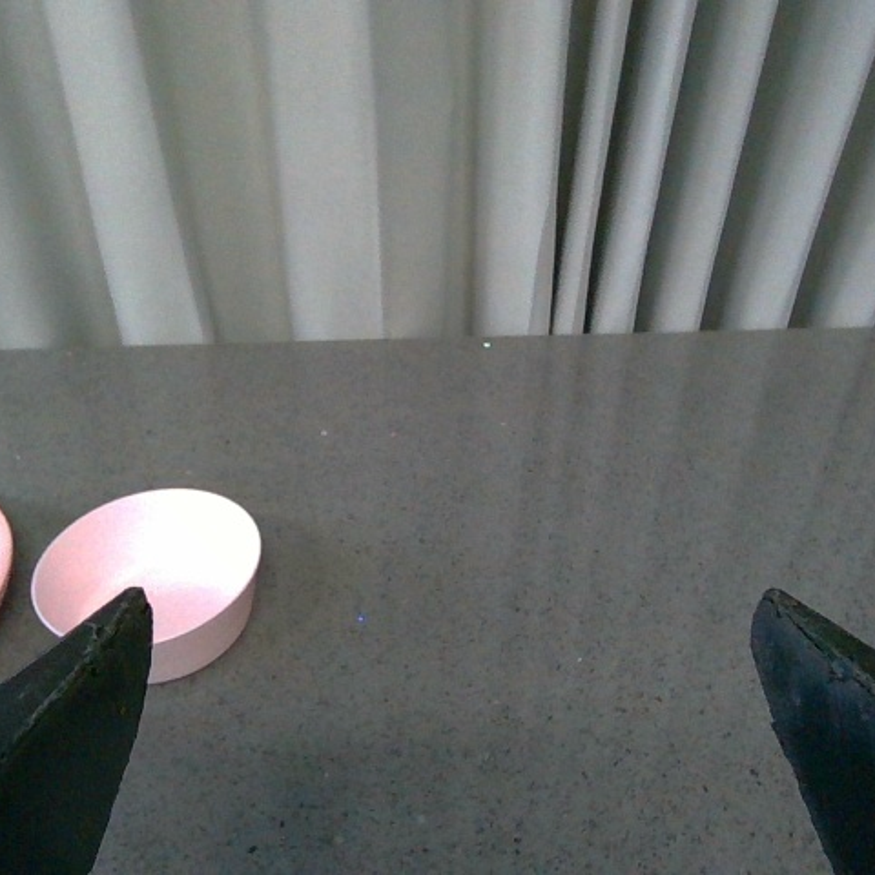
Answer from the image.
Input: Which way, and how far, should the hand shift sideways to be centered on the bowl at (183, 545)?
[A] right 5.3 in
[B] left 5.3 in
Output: B
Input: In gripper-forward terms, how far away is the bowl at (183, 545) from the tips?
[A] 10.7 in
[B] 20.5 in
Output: A
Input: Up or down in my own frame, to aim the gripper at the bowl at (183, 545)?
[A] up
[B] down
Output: B
